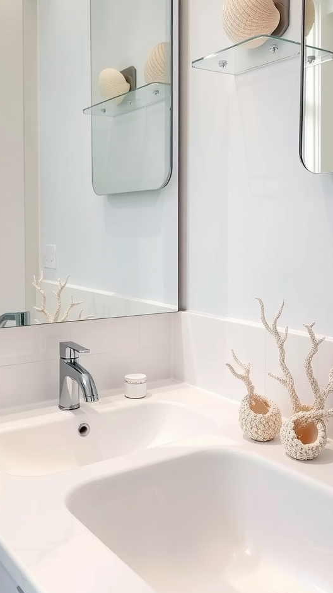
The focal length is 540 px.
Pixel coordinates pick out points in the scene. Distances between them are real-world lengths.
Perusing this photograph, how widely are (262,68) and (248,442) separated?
2.65 ft

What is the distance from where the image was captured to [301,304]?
1.14 meters

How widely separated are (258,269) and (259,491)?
1.59 ft

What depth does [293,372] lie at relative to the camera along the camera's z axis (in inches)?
45.0

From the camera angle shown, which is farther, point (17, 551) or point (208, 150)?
point (208, 150)

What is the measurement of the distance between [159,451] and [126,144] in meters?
0.83

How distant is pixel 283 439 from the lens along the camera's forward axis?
101 centimetres

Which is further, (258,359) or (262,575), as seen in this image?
(258,359)

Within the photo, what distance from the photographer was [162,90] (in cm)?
148

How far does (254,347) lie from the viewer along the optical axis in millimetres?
1250

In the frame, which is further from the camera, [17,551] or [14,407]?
[14,407]

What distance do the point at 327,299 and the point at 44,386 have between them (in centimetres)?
69

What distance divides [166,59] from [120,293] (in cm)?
65

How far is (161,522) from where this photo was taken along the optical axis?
98 cm

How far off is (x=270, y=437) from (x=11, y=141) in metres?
0.86

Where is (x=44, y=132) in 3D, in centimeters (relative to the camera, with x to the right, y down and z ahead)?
(-29, -38, 127)

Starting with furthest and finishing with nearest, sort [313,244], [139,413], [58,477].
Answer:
[139,413] > [313,244] > [58,477]

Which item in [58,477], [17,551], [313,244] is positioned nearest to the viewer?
[17,551]

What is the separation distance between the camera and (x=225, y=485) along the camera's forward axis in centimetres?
105

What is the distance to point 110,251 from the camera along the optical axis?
1.43 metres

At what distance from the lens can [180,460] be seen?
102cm

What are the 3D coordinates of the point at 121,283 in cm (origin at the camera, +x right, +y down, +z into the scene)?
(-12, -3, 144)

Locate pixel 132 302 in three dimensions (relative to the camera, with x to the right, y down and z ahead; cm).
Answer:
(-9, 2, 147)
